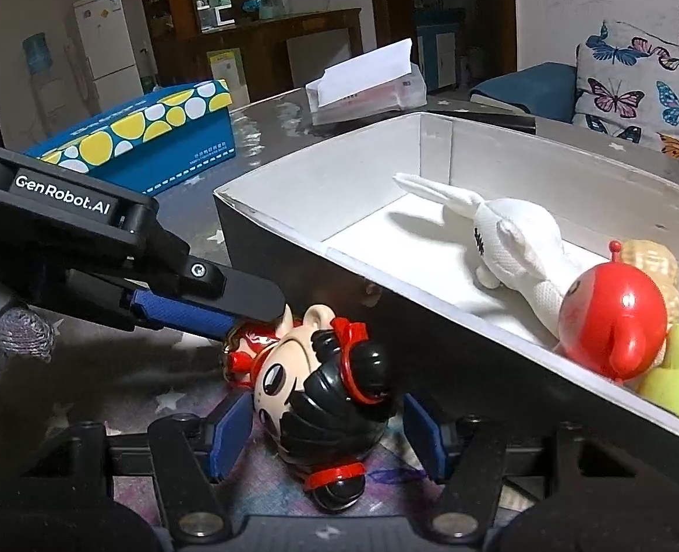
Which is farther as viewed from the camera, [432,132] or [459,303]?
[432,132]

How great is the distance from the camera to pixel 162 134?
16.28 inches

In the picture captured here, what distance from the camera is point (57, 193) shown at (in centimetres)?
11.5

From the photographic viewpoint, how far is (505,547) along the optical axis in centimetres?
4.7

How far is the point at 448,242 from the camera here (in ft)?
0.96

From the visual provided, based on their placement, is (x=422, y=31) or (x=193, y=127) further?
(x=422, y=31)

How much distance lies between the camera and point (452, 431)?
94mm

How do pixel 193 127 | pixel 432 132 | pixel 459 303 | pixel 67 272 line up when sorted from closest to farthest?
1. pixel 67 272
2. pixel 459 303
3. pixel 432 132
4. pixel 193 127

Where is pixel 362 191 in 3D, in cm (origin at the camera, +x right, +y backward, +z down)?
(1.7, -32.0, -6.3)

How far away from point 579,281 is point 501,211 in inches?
3.29

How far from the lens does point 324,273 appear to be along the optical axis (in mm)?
175

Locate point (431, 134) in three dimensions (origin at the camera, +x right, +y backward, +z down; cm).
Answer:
(7.4, -33.0, -11.3)

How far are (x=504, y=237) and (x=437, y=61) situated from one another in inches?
130.97

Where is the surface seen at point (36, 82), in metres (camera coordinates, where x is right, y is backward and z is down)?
(-2.998, -3.219, -1.977)

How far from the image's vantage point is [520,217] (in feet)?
0.73

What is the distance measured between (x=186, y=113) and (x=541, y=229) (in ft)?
1.22

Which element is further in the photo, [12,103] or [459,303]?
[12,103]

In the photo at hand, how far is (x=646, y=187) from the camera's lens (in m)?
0.22

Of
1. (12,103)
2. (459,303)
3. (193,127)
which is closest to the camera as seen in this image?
(459,303)

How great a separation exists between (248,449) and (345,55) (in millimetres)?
2714

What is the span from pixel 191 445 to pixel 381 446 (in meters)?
0.11

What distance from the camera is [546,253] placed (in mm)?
207

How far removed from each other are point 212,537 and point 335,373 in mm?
82
